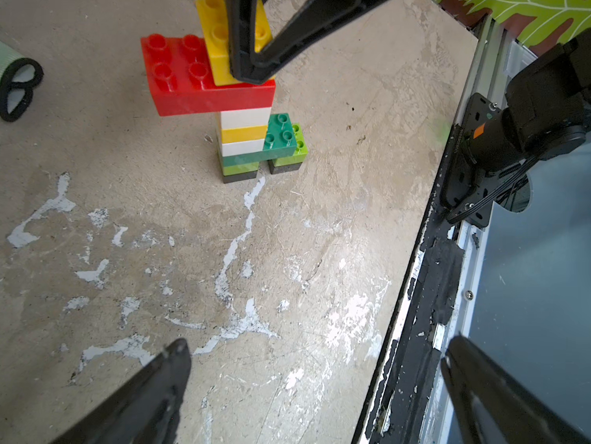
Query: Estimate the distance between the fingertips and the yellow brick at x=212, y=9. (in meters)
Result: 0.146 meters.
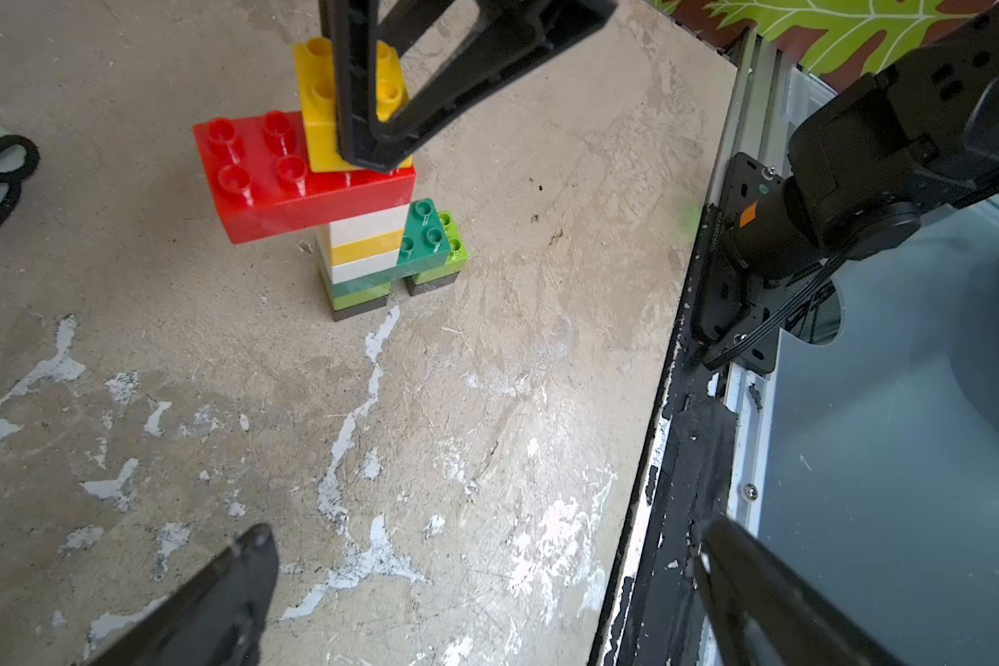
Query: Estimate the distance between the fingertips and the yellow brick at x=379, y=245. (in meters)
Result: 0.130 meters.
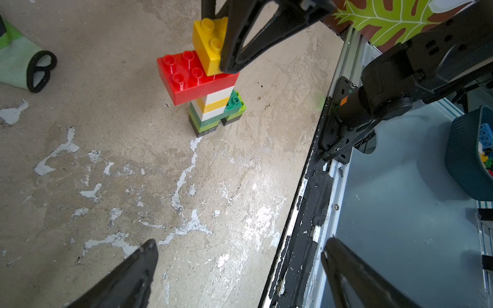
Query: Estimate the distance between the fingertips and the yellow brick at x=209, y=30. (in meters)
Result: 0.139 meters.
